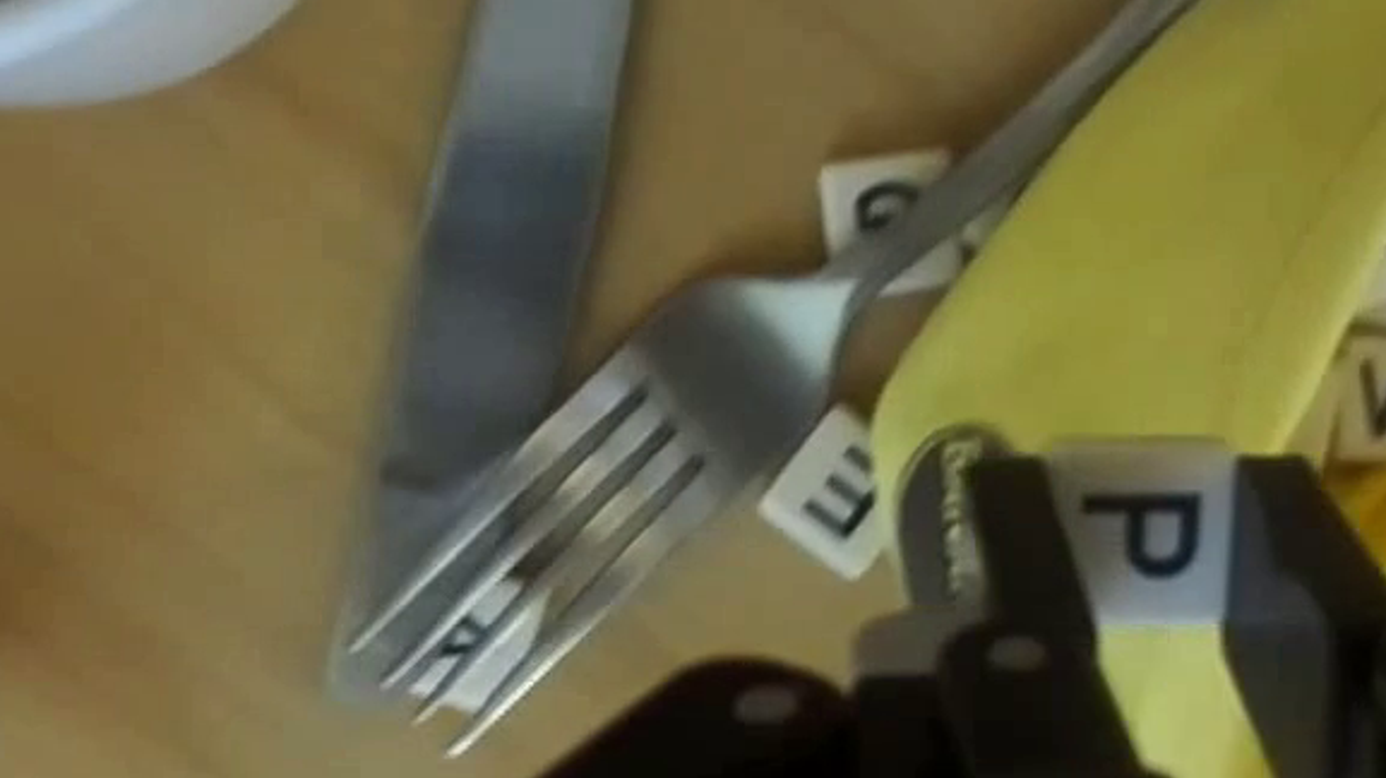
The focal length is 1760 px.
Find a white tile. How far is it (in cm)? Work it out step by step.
Pixel: (1146, 491)
Edge pixels: (1139, 440), (1139, 625)
Apparent size = 625 - 440 = 185 px
Actual size ≈ 1.8 cm
Depth = focal length × actual size / apparent size = 1760 × 1.8 / 185 = 17.1 cm
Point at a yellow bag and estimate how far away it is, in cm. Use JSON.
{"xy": [1146, 310], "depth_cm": 22.0}
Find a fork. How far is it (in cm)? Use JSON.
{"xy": [678, 431], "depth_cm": 24.4}
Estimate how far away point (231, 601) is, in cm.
23.9
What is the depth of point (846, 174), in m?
0.245
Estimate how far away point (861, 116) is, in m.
0.247
